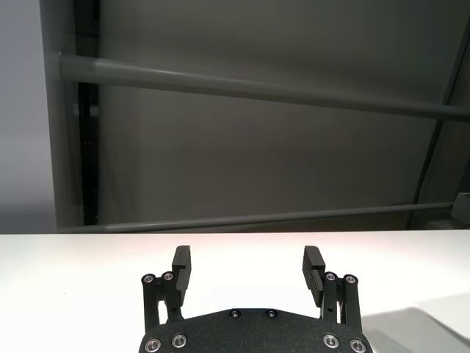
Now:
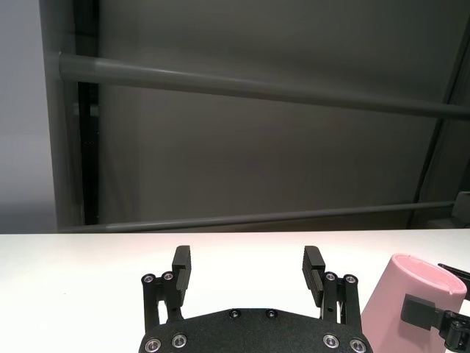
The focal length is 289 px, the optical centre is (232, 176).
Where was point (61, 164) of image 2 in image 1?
[61, 164]
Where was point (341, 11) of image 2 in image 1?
[340, 12]
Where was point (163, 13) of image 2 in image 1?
[163, 14]
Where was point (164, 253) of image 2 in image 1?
[164, 253]
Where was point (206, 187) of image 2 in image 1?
[206, 188]
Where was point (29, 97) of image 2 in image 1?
[29, 97]
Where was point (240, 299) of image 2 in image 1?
[240, 298]
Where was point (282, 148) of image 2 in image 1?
[282, 149]
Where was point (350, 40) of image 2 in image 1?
[350, 41]
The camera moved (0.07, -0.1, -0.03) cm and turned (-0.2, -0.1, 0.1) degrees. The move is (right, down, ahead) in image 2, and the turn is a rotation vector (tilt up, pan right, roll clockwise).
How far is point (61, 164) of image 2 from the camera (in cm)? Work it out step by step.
Match in image 1: (61, 164)
Lens distortion: small
With the camera's turn undone = (61, 164) rotated by (0.2, 0.1, -0.1) degrees = (62, 163)
Parallax in x = 62 - 61 = 1 px, too small to triangulate
Depth ≈ 50.6 cm
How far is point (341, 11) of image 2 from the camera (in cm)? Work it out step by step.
Match in image 1: (340, 12)
Lens distortion: small
With the camera's turn undone = (340, 12) rotated by (0.2, 0.1, -0.1) degrees = (341, 10)
Parallax in y = 10 - 11 = -1 px, too small to triangulate
Depth ≈ 88.6 cm
